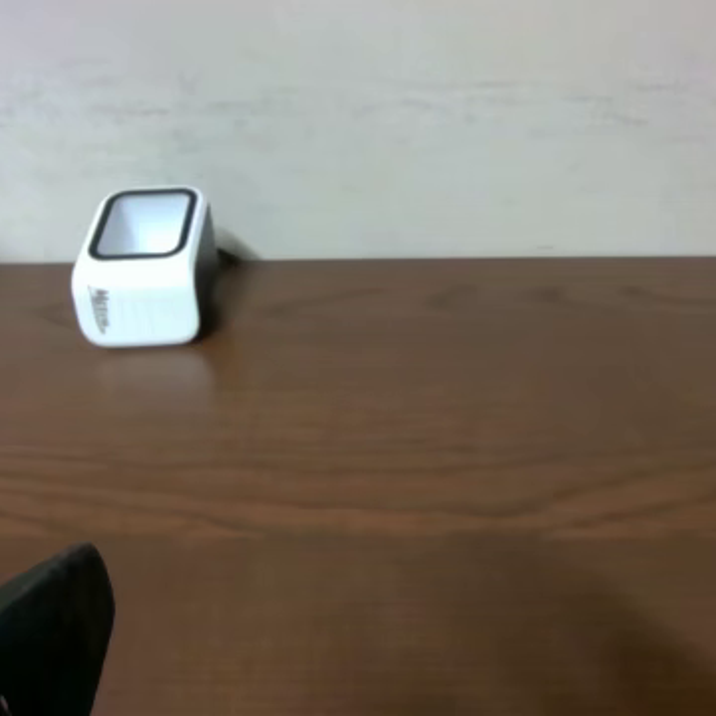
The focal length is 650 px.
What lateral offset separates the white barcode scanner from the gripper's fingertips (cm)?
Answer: left by 19.8 cm
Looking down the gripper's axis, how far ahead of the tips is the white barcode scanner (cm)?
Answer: 36.8 cm
